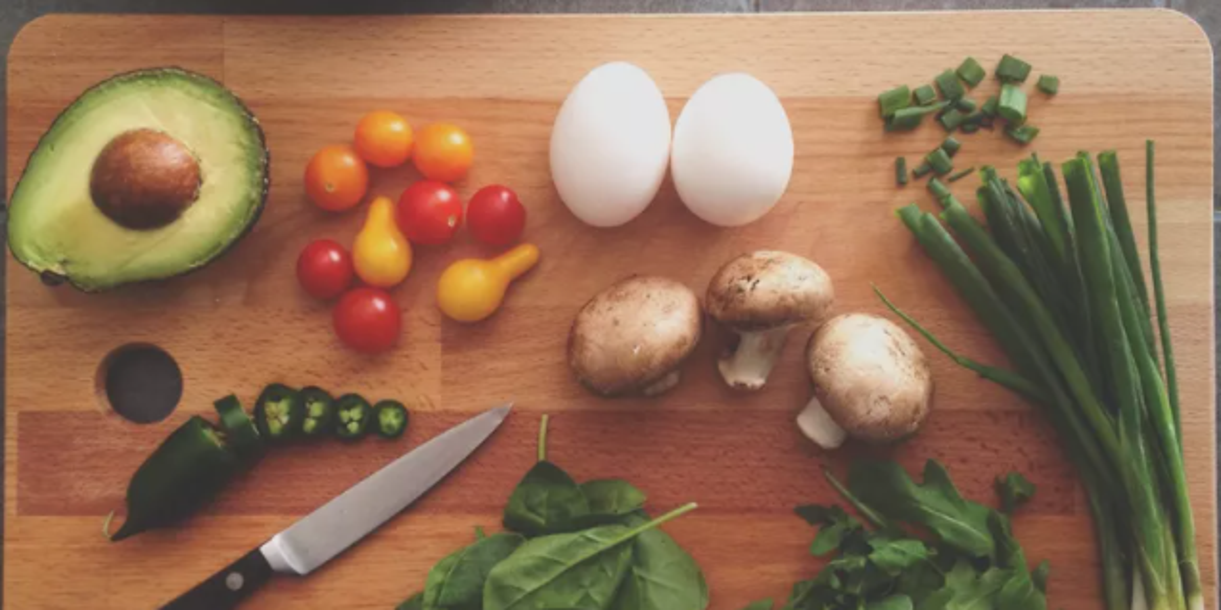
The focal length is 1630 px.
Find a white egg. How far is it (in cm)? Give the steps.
Location: (610, 144)
Endpoints: (597, 225), (623, 64)
Size in the image = √((623 - 597)² + (225 - 64)²) = 163 px
Physical size ≈ 5.7 cm
Depth = focal length × physical size / size in the image = 1630 × 5.7 / 163 = 57.0 cm
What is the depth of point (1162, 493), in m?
0.594
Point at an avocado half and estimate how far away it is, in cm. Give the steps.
Location: (138, 181)
Endpoints: (10, 248), (257, 121)
Size in the image = √((257 - 10)² + (248 - 121)²) = 278 px
Physical size ≈ 9.7 cm
Depth = focal length × physical size / size in the image = 1630 × 9.7 / 278 = 56.9 cm
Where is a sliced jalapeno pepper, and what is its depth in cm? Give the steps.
Location: (177, 478)
Endpoints: (112, 539), (223, 436)
Size in the image = √((223 - 112)² + (539 - 436)²) = 151 px
Physical size ≈ 5.6 cm
Depth = focal length × physical size / size in the image = 1630 × 5.6 / 151 = 60.5 cm
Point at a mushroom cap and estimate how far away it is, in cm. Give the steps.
Location: (633, 334)
Endpoints: (574, 371), (696, 298)
Size in the image = √((696 - 574)² + (371 - 298)²) = 142 px
Physical size ≈ 5.1 cm
Depth = focal length × physical size / size in the image = 1630 × 5.1 / 142 = 58.5 cm
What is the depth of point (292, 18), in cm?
60.8
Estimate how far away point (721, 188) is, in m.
0.571
